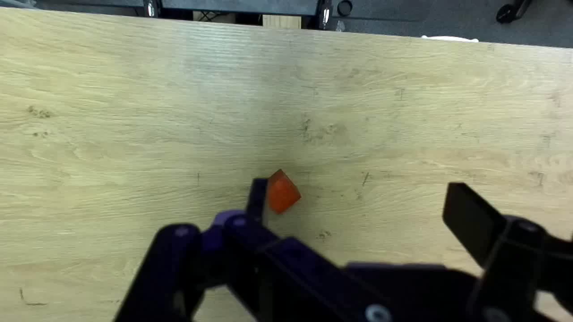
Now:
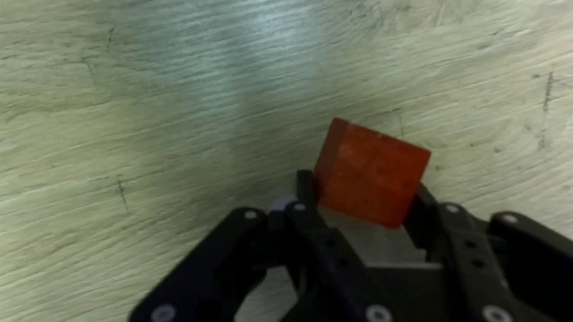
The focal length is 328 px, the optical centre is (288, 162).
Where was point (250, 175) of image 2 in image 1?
[247, 182]
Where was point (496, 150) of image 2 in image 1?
[341, 195]
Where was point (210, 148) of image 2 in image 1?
[235, 169]
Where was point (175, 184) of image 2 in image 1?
[219, 179]
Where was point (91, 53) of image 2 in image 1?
[202, 126]
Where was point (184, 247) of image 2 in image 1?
[215, 203]
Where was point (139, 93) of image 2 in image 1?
[215, 144]
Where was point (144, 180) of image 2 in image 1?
[208, 175]
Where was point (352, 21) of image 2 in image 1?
[300, 137]
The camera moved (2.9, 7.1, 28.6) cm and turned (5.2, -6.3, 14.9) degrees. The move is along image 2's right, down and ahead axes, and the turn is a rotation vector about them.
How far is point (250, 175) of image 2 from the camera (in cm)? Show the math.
Same point in image 1: (247, 182)
Lens distortion: small
Without the rotation = (247, 182) rotated by (-5.2, 6.3, -14.9) degrees = (293, 217)
Parallax in x = 293 - 250 = 43 px
Pixels from centre = 293 - 288 = 5 px
Depth = (focal length * move right - pixels from centre * move ahead) / parallax = (328 * 2.9 - 5 * 28.6) / 43 = (951.2 - 143) / 43 = 808.2 / 43 = 18.8 cm
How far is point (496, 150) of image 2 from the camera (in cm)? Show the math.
Same point in image 1: (341, 195)
Lens distortion: small
Without the rotation = (341, 195) rotated by (-5.2, 6.3, -14.9) degrees = (390, 206)
Parallax in x = 390 - 496 = -106 px
Pixels from centre = 390 - 288 = 102 px
Depth = (focal length * move right - pixels from centre * move ahead) / parallax = (328 * 2.9 - 102 * 28.6) / (-106) = (951.2 - 2917.2) / (-106) = -1966 / (-106) = 18.5 cm
